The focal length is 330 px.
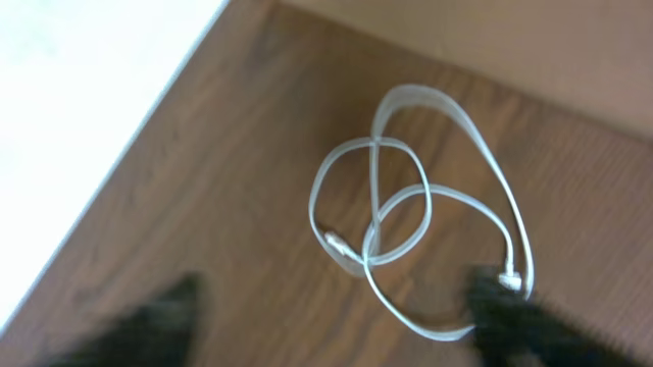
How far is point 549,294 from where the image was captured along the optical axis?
8.05 inches

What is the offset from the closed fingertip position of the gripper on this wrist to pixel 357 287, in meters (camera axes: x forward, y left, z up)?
(0.154, -0.026, -0.045)

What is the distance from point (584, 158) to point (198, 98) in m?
0.349

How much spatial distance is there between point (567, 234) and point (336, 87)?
0.208 metres

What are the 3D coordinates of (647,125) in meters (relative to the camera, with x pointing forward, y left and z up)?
(0.196, -0.194, 0.034)

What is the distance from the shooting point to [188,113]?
0.361 metres

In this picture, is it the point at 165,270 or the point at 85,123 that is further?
the point at 85,123

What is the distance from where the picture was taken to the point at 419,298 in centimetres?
23.1

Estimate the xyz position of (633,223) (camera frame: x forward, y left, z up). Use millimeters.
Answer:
(198, -187, -25)

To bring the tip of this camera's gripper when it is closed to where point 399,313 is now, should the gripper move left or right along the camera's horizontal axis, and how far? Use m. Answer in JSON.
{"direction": "right", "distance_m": 0.054}

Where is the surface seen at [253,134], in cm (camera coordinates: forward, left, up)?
(32.1, 6.8, 4.6)

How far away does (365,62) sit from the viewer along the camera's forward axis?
294mm

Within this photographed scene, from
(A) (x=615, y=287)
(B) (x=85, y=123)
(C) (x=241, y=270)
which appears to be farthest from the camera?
(B) (x=85, y=123)

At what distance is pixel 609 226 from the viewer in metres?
0.202

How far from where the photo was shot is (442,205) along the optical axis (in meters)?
0.241

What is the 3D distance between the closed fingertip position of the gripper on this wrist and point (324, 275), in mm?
170

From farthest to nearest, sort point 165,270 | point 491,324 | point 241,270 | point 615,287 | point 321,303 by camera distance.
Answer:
1. point 165,270
2. point 241,270
3. point 321,303
4. point 615,287
5. point 491,324

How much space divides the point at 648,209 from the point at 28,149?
0.500 m

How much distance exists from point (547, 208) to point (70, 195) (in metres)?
0.460

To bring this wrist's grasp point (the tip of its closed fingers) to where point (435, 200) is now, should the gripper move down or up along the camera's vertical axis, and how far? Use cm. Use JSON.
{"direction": "up", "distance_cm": 2.1}

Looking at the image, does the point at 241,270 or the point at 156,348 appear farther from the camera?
the point at 241,270

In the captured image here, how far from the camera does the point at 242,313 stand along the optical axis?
0.278 m

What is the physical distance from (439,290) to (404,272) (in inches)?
1.01

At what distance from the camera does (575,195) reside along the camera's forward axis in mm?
212

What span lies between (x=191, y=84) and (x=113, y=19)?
90mm

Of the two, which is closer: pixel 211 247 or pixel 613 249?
pixel 613 249

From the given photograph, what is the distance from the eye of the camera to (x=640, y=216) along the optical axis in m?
0.198
